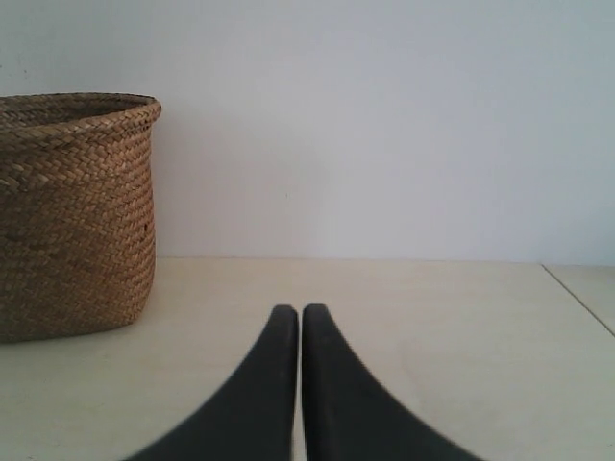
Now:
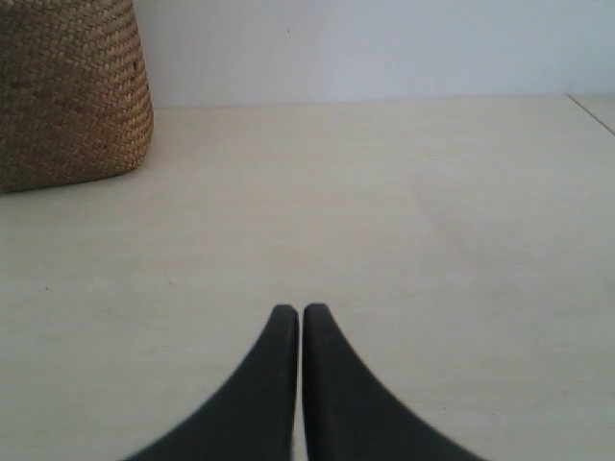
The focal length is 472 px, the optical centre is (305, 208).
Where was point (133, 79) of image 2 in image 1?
[142, 239]
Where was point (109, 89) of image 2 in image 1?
[119, 250]
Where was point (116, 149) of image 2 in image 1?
[117, 305]
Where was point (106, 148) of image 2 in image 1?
[107, 304]
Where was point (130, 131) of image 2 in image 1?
[132, 287]
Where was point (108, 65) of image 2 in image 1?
[122, 230]
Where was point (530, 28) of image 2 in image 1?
[503, 205]
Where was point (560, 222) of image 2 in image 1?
[541, 403]
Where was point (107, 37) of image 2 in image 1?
[125, 206]
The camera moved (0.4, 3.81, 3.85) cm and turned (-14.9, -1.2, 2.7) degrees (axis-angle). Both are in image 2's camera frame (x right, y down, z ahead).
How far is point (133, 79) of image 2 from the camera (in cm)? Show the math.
Same point in image 1: (142, 239)
Lens distortion: small
Without the rotation = (142, 239) rotated by (14.9, 1.2, -2.7) degrees = (149, 123)
Parallax in y = 123 − 79 = 44 px
Pixels from centre = 123 − 208 = -85 px
Depth = (focal length × move down − pixels from centre × move ahead) ÷ parallax = (472 × 3.81 − (-85) × 3.85) ÷ 44 = (1798.32 − (-327.25)) ÷ 44 = 2125.57 ÷ 44 = 48.3 cm
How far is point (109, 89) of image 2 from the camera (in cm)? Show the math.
Same point in image 1: (119, 250)
Lens distortion: small
Without the rotation = (119, 250) rotated by (14.9, 1.2, -2.7) degrees = (128, 135)
Parallax in y = 135 − 89 = 46 px
Pixels from centre = 135 − 208 = -73 px
Depth = (focal length × move down − pixels from centre × move ahead) ÷ parallax = (472 × 3.81 − (-73) × 3.85) ÷ 46 = (1798.32 − (-281.05)) ÷ 46 = 2079.37 ÷ 46 = 45.2 cm
